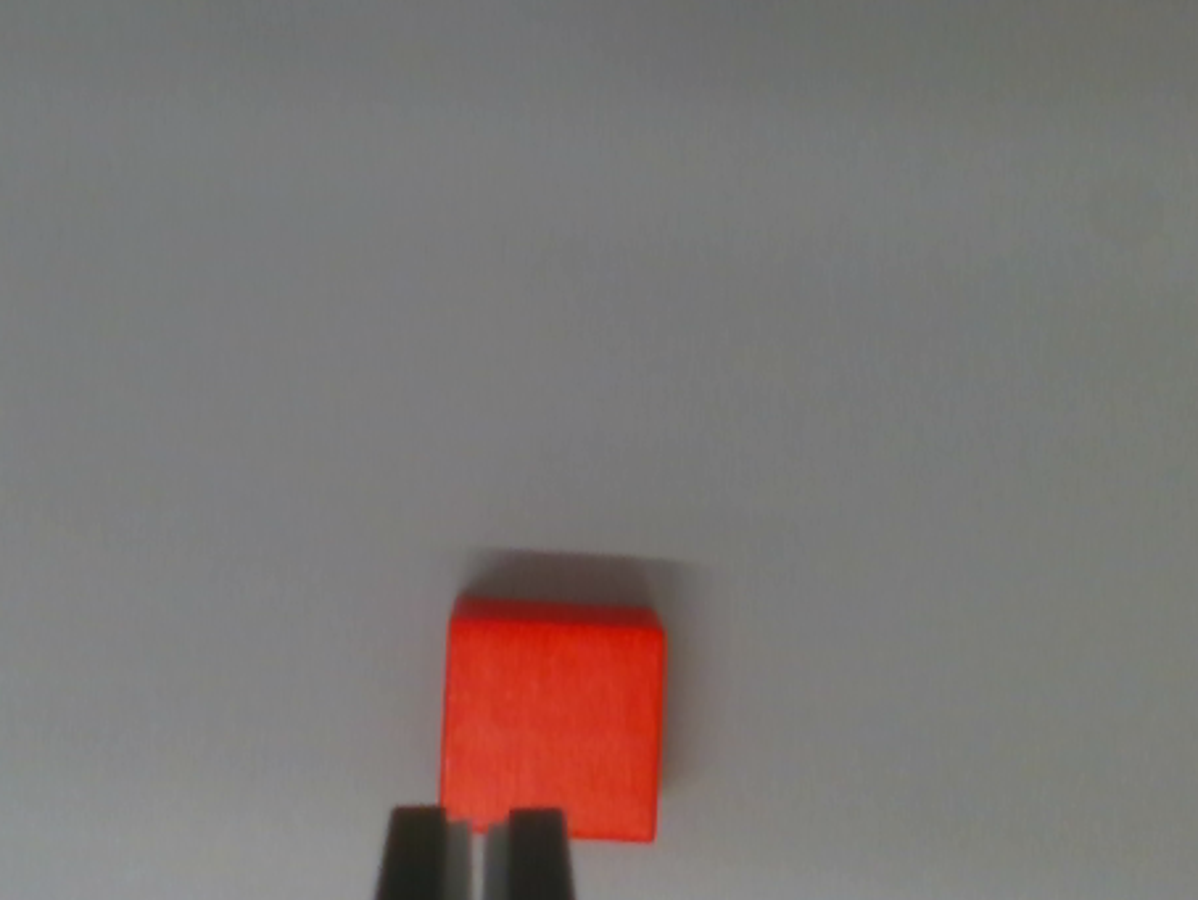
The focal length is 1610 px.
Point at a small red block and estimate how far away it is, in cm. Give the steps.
Pixel: (558, 687)
Endpoints: (446, 714), (660, 726)
Size in the image = √((660 − 446)² + (726 − 714)²) = 214 px
Real size ≈ 4.3 cm
Distance = focal length × real size / size in the image = 1610 × 4.3 / 214 = 32.4 cm
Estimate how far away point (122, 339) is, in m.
0.35
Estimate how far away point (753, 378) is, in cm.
34.5
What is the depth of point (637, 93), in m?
0.34
